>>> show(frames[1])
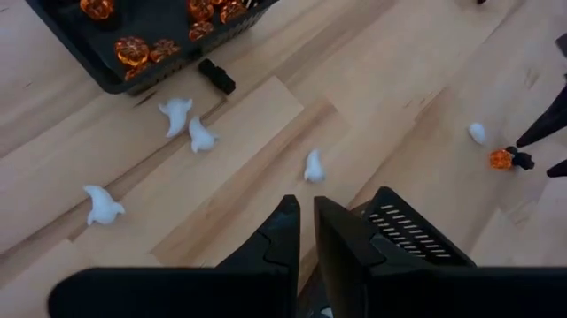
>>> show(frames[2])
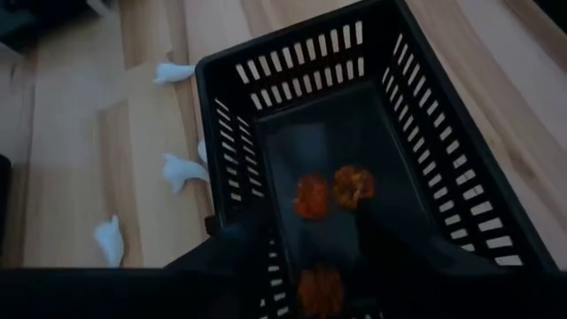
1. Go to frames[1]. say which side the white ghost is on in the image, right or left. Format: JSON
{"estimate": "left"}
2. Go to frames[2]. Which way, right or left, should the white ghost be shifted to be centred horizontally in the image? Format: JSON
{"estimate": "right"}
